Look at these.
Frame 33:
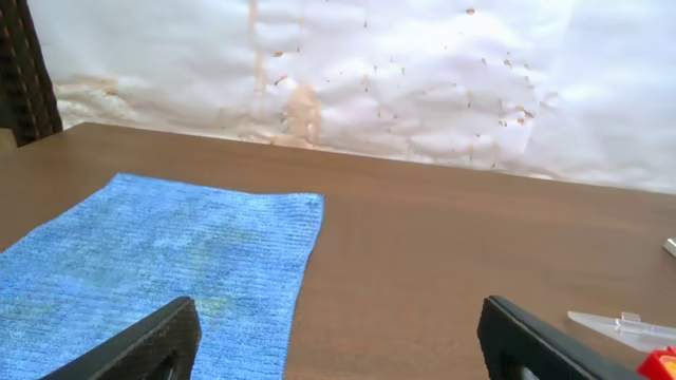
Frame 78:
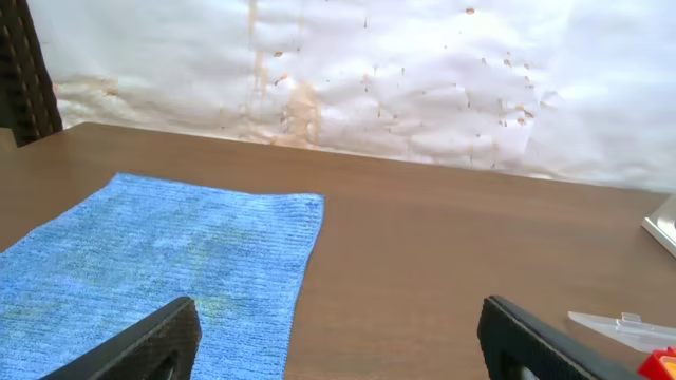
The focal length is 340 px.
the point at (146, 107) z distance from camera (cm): 63.6
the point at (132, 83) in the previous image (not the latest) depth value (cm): 61.8
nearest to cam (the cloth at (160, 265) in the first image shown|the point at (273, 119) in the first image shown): cloth at (160, 265) in the first image shown
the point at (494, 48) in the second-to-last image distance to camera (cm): 52.5
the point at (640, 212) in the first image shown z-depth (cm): 52.8
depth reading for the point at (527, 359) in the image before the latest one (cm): 6.8
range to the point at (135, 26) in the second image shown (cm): 57.3
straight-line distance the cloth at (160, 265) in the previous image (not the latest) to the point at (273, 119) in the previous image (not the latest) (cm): 35.1
